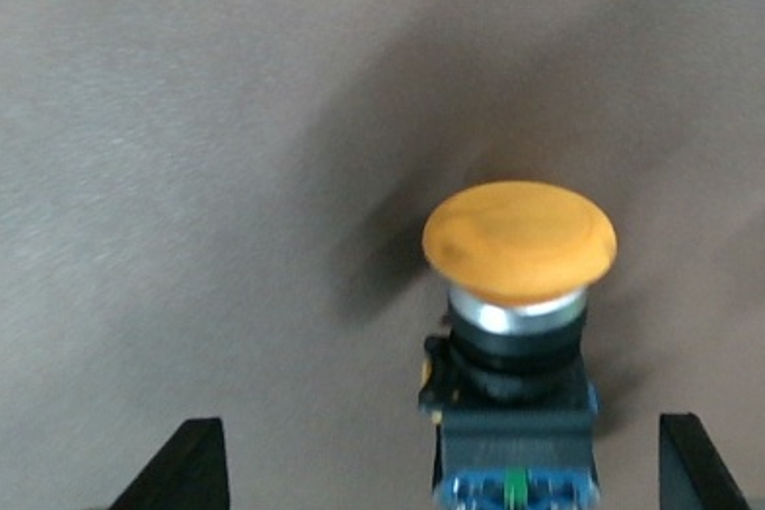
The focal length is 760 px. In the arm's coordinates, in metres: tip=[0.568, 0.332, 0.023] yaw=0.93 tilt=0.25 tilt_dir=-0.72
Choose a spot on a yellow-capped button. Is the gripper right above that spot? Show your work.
Yellow-capped button: pixel (520, 242)
Where the gripper would land: (443, 431)
Error right in the picture ≈ 0.017 m
Error up in the picture ≈ 0.045 m
Picture right, in the arm's axes = (cos(yaw), sin(yaw)) = (cos(0.93), sin(0.93)) = (0.598, 0.802)
Picture up, in the arm's axes = (-sin(yaw), cos(yaw)) = (-0.802, 0.598)
Move = error right * picture right + error up * picture up = 0.017 * (0.598, 0.802) + 0.045 * (-0.802, 0.598) = (-0.026, 0.041) m
Goal = tip + move = (0.568, 0.332) + (-0.026, 0.041) = (0.542, 0.373) m
Distance to move = sqrt((-0.026)^2 + 0.041^2) = 0.049 m
Lined up (within 0.02 m)? 0.049 >= 0.02, so no
